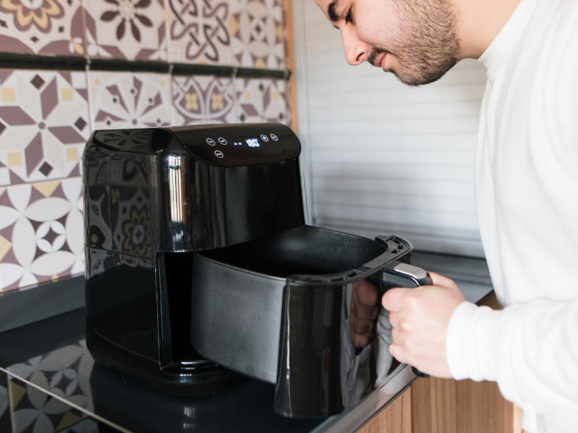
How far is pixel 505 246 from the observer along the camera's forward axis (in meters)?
0.65

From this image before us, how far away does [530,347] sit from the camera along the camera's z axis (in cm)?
51

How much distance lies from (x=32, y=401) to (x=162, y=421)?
0.19 meters

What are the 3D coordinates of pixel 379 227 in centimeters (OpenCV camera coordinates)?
(23, 3, 145)

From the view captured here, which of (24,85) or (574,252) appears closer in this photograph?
(574,252)

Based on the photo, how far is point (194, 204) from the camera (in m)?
0.66

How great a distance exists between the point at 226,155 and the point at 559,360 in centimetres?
41

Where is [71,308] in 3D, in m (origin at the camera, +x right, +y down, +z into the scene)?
(-0.39, 0.17, 1.06)

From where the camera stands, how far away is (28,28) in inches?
38.7

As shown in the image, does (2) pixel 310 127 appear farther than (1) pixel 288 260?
Yes

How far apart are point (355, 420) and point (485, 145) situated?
382 millimetres

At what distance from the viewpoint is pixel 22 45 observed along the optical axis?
0.98 m

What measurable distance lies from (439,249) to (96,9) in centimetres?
89

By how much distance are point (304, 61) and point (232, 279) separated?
0.99m

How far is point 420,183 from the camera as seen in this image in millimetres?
1352

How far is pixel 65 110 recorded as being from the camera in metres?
1.04

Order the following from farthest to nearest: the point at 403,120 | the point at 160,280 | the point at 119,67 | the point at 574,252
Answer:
1. the point at 403,120
2. the point at 119,67
3. the point at 160,280
4. the point at 574,252

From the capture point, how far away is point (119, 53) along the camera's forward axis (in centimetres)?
112

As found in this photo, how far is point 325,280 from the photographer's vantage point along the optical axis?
0.60 metres

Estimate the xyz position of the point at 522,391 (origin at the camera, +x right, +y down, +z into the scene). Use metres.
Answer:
(0.22, 0.16, 0.52)

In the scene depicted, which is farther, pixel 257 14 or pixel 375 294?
pixel 257 14

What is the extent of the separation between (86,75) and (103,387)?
59 cm

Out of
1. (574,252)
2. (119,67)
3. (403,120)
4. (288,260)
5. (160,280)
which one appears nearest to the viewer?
(574,252)
